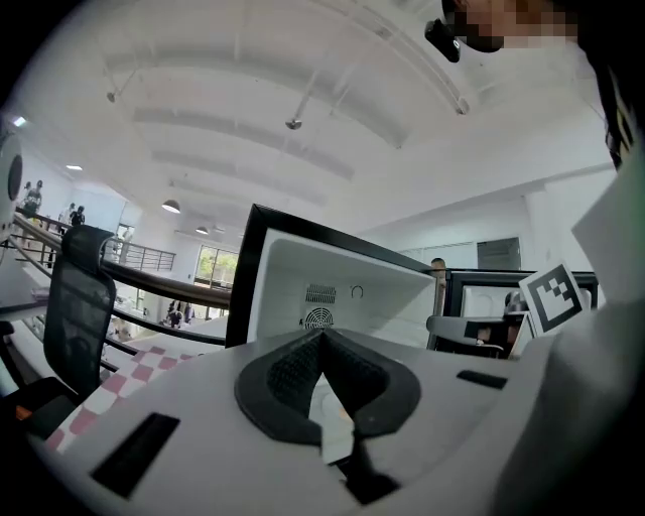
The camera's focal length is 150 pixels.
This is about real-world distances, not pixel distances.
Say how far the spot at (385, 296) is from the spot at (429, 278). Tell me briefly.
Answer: roughly 0.147 m
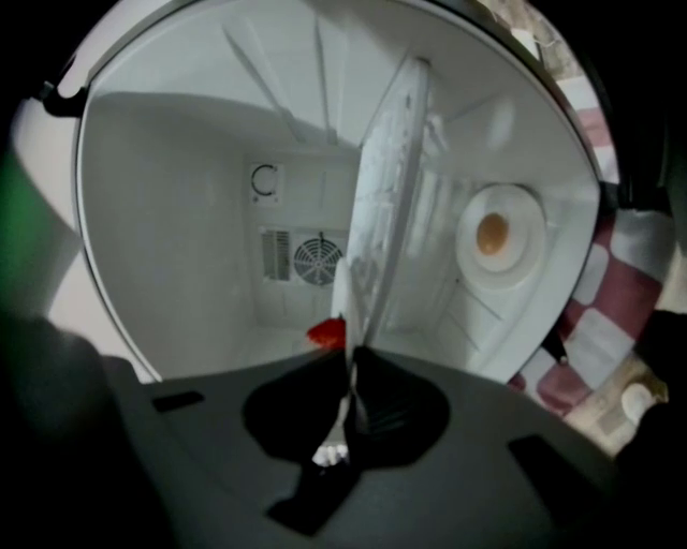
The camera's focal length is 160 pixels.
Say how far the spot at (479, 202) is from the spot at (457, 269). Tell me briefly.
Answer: roughly 0.120 m
